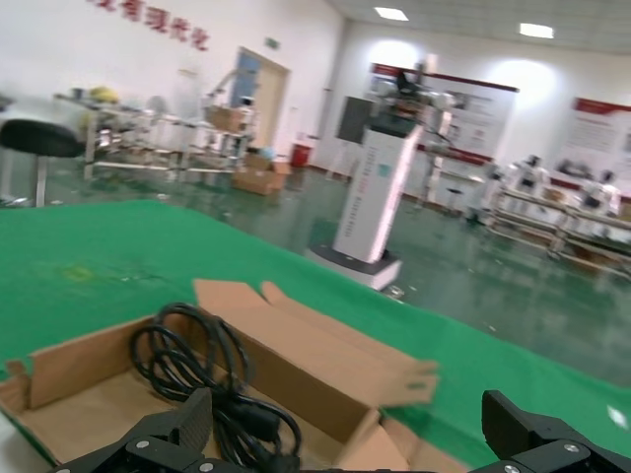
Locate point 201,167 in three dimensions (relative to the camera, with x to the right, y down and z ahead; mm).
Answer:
(-1561, -968, 5195)

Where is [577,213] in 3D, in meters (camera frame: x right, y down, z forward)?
(3.659, -0.360, 5.389)

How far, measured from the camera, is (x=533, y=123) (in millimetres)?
5868

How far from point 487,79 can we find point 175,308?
6775mm

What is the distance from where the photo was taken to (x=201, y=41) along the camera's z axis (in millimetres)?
4864

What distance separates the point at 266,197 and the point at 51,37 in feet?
8.717

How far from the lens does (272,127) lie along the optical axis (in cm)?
638.5

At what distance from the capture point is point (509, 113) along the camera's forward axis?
5.942 metres

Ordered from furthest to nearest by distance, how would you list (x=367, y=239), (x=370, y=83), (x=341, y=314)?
(x=370, y=83) > (x=367, y=239) > (x=341, y=314)

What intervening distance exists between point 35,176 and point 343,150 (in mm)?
5307

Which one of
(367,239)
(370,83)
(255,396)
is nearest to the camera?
(255,396)

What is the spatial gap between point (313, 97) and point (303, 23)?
3.877ft

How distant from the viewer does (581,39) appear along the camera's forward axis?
540.8 cm

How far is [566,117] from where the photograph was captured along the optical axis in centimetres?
569.6

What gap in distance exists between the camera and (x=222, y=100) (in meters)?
5.398

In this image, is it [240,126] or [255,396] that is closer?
[255,396]

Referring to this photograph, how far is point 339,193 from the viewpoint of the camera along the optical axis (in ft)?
20.100

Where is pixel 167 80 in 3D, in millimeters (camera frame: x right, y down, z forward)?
(-1814, -1914, 4625)

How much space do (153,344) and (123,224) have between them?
1.598 ft

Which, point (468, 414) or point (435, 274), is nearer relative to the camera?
point (468, 414)

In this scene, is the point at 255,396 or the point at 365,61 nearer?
the point at 255,396

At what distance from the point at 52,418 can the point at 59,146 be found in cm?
208.0

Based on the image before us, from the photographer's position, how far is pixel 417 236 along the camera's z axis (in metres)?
4.809
